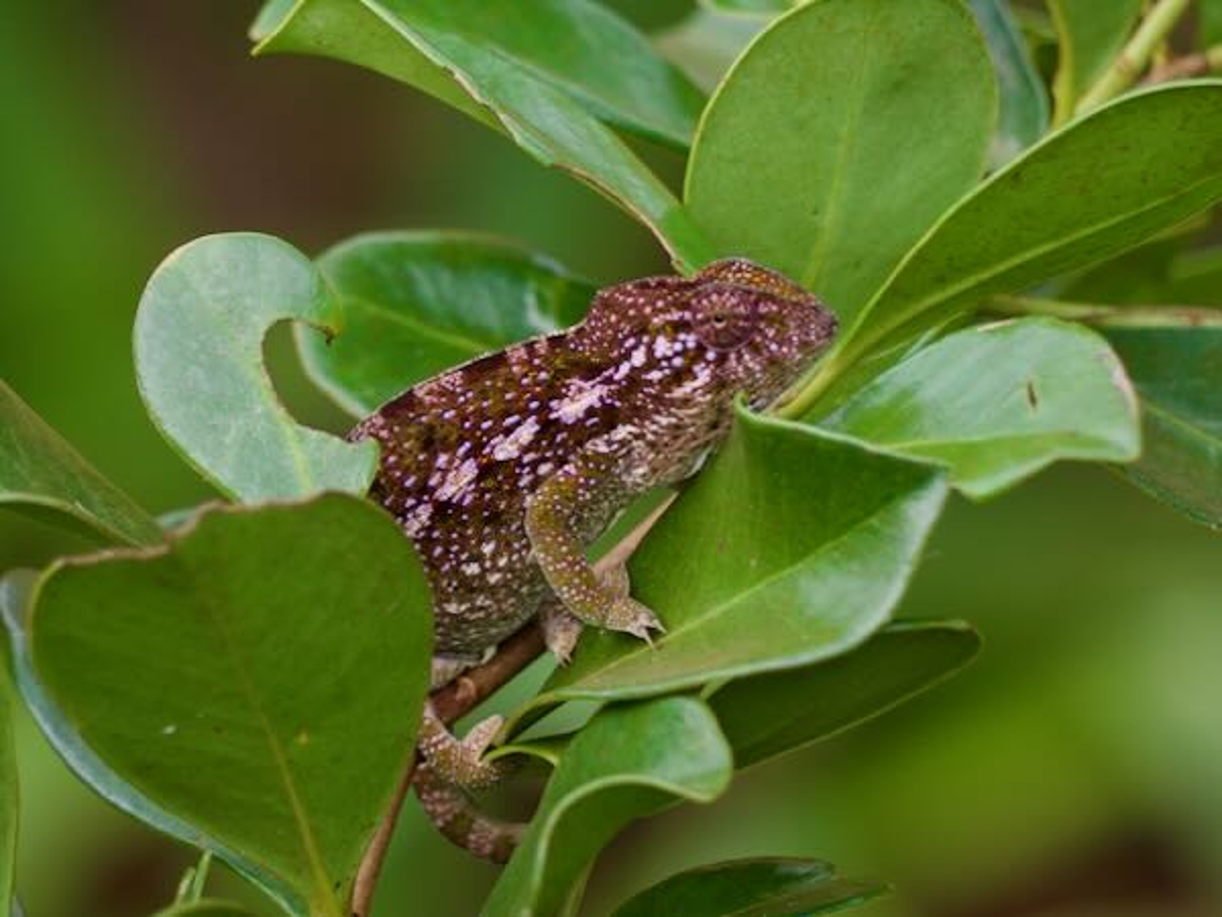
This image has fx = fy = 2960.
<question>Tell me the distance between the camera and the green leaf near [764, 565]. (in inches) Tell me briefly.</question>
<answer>The camera is 17.2 in from the green leaf near [764, 565].</answer>
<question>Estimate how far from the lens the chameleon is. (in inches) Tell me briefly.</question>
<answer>Depth: 21.5 in.</answer>
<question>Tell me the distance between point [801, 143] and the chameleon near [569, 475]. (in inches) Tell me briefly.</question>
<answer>3.4 in</answer>
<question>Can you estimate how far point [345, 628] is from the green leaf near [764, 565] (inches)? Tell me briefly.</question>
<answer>Looks like 2.5 in.</answer>
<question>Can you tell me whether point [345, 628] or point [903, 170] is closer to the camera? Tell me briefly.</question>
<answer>Pretty sure it's point [345, 628].</answer>
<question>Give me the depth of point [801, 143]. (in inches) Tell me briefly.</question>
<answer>Somewhere near 19.4 in.</answer>
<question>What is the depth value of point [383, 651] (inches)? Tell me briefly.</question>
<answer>Around 16.8 in.</answer>
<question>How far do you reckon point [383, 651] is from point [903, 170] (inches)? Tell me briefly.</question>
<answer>5.1 in or so.</answer>
